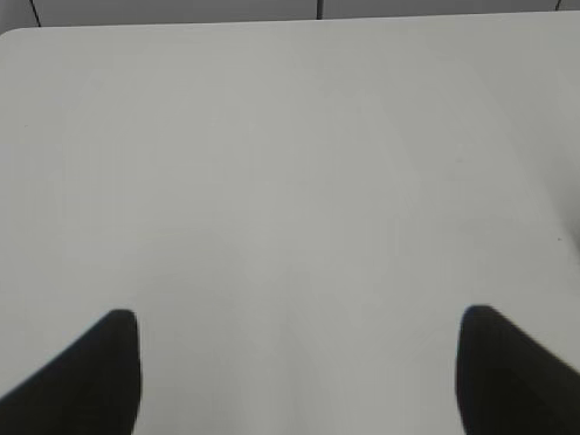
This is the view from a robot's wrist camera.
Point (118, 301) closer than 0.2 m to the lens? Return a boolean.
false

From this vantage point, how far off is point (215, 285)? Roughly is fine.
approximately 0.45 m

Compare the depth of point (140, 256) and point (289, 130); which is closer to the camera?
point (140, 256)

Which one is deeper in the image, point (319, 428) or point (287, 18)?
point (287, 18)

Tell me the distance between the camera and point (544, 318). Roughly is fine.
approximately 0.43 m

